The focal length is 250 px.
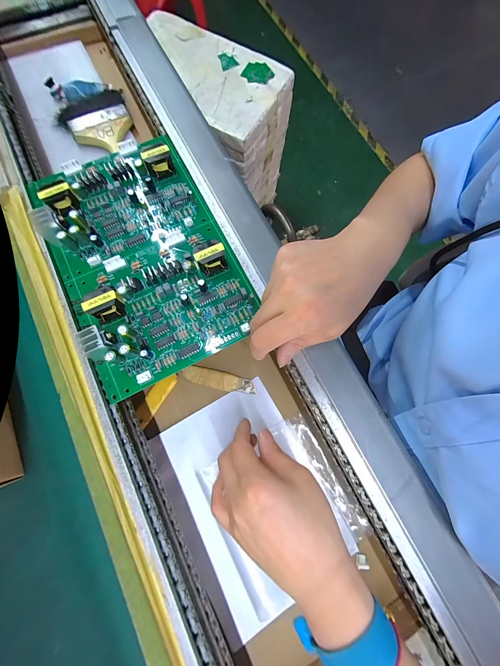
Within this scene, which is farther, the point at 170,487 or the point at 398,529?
the point at 170,487

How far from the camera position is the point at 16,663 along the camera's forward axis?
17.3 centimetres

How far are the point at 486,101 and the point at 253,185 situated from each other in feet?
7.030

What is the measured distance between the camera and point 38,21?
44.1 centimetres

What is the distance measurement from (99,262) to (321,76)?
1975mm

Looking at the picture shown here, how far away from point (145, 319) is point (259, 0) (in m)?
2.647

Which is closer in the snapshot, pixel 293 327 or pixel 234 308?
pixel 293 327

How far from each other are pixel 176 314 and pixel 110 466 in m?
0.139

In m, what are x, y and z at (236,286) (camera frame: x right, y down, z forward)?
(-0.013, -0.047, 0.251)

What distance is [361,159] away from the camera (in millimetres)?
1283

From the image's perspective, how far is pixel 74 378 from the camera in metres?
0.214

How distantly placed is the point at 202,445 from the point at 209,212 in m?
0.272

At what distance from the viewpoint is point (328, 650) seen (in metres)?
0.150

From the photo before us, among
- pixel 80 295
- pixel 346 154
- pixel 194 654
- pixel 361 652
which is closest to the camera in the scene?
pixel 361 652

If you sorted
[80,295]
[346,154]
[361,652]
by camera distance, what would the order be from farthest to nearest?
[346,154] > [80,295] > [361,652]

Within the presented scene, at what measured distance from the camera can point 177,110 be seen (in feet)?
0.953

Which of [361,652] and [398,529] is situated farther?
[398,529]

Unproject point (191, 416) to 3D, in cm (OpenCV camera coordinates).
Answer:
(-7.4, 10.4, 31.2)

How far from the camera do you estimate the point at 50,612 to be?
0.604 ft

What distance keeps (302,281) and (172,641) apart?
0.270m

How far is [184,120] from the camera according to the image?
287 millimetres

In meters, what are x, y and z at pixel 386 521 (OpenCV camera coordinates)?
(0.110, 0.152, 0.201)

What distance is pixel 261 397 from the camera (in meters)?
0.320
